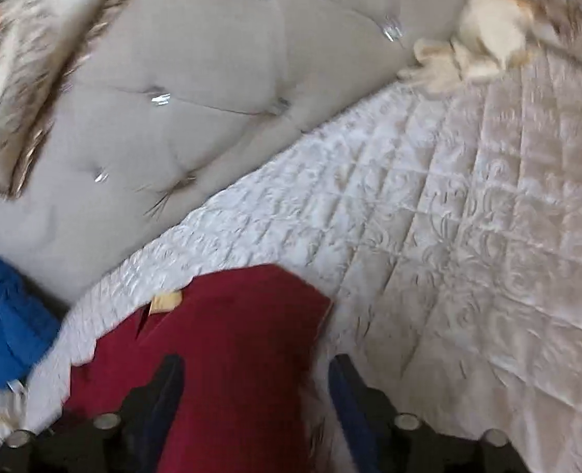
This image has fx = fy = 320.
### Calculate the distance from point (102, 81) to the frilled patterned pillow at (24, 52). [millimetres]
~125 millimetres.

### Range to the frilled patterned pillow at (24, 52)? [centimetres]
~23.4 centimetres.

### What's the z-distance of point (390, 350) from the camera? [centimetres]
~15.9 centimetres.

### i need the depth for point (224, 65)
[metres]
~0.278 metres.

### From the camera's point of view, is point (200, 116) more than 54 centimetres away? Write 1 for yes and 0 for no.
0

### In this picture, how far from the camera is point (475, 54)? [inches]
~9.2 inches.

